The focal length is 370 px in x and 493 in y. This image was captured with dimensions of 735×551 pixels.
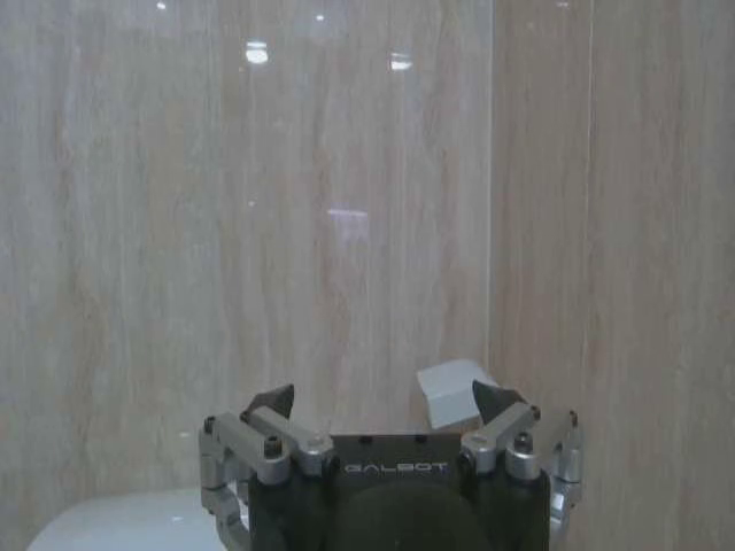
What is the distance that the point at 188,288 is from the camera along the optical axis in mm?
601

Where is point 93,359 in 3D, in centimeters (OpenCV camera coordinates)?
(-44.8, 8.9, 58.7)

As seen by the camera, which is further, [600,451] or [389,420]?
[389,420]

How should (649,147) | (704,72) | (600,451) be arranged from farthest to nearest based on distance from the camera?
1. (600,451)
2. (649,147)
3. (704,72)

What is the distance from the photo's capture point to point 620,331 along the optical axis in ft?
1.242

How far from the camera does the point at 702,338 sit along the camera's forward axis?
29.9cm

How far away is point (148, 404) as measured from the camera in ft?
1.963

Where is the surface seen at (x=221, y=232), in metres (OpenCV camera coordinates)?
(-0.251, -0.064, 0.605)

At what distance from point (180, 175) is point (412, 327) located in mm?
426

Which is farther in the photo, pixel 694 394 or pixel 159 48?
pixel 159 48

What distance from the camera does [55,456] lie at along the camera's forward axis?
23.01 inches

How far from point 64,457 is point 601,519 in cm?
75.9

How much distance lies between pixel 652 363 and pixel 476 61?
0.478 m

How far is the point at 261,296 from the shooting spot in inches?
24.21

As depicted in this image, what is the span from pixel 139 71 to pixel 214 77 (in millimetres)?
115

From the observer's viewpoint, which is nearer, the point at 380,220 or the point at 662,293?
the point at 662,293

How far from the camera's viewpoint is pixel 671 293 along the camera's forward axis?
325 mm

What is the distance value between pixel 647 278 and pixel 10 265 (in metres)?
0.847

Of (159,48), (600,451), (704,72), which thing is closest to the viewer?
(704,72)

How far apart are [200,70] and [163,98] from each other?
0.067 metres

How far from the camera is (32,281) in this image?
57.5 cm

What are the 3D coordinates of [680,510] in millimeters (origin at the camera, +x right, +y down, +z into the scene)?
(258, 143, 317)

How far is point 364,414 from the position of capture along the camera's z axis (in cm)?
64.2
